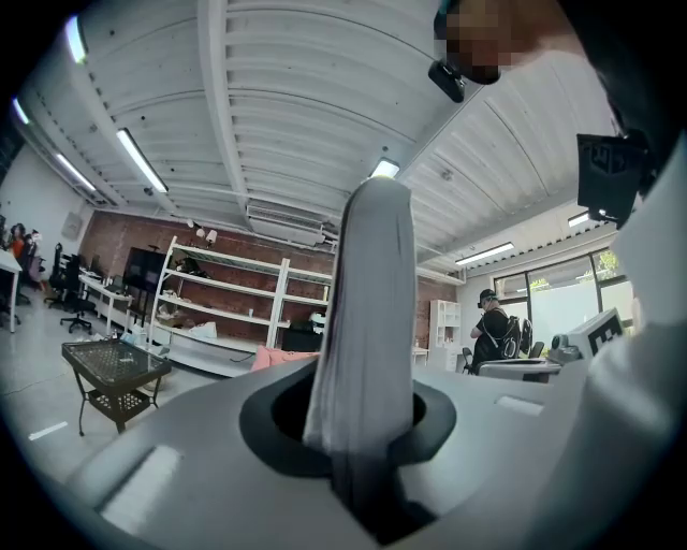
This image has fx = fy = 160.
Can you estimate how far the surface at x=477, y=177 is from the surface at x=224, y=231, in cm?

Around 424.9 cm.

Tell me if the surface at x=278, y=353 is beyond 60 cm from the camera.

Yes

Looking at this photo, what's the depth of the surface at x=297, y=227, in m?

2.645 m or so.

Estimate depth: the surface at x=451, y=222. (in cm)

236.0 cm or so.

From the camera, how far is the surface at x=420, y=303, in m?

The depth is 3.929 m.

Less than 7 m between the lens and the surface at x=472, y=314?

Yes

